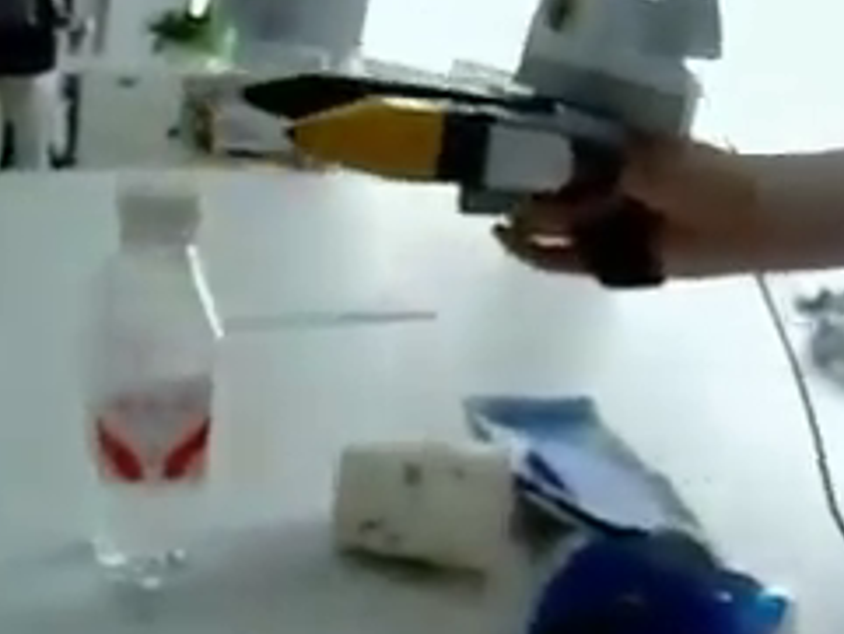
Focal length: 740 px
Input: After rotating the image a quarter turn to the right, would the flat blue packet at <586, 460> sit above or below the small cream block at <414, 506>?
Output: below
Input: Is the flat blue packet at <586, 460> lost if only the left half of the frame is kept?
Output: yes
